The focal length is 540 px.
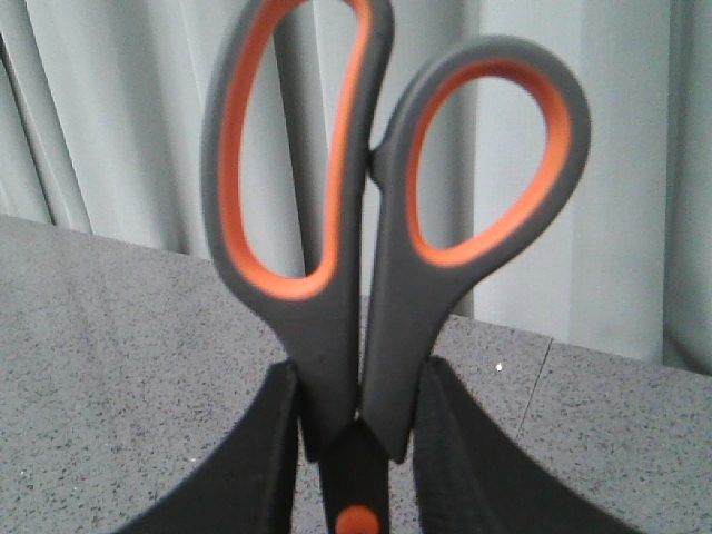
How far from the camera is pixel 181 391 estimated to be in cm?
35.7

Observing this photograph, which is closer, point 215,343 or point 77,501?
point 77,501

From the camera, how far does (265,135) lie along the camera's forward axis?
45.3 cm

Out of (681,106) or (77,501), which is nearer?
(77,501)

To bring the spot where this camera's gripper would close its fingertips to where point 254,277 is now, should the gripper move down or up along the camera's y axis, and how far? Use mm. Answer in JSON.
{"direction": "up", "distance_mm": 27}

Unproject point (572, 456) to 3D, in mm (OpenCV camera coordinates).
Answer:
(114, 108, 296)

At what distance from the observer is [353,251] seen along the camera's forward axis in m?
0.12

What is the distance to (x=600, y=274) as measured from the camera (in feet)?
1.23

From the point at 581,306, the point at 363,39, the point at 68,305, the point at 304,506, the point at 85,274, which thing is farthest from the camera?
the point at 85,274

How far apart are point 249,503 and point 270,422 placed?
21mm

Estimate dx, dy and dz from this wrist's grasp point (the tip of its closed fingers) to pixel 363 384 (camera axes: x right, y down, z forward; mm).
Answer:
(0, -2, 7)

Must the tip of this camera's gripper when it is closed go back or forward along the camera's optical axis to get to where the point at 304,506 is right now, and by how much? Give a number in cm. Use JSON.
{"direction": "forward", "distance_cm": 15.5}

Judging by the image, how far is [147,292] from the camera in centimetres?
48.2

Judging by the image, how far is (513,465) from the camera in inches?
2.94

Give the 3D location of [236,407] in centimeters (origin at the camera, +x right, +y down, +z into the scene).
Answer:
(-7.7, 9.5, 34.1)

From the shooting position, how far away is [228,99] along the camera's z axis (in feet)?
0.38

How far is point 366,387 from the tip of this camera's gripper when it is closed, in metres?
0.007

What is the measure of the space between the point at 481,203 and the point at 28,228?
1.729 feet

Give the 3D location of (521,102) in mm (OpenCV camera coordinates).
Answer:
(104, -98, 352)

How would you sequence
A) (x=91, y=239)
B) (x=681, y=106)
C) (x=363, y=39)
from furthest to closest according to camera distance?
(x=91, y=239) > (x=681, y=106) > (x=363, y=39)

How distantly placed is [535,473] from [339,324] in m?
0.06

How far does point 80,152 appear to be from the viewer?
1.840 ft

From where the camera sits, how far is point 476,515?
0.209 ft

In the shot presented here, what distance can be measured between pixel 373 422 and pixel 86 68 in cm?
50.5

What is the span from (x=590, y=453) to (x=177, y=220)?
0.45 m

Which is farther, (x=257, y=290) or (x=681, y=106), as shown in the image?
(x=681, y=106)
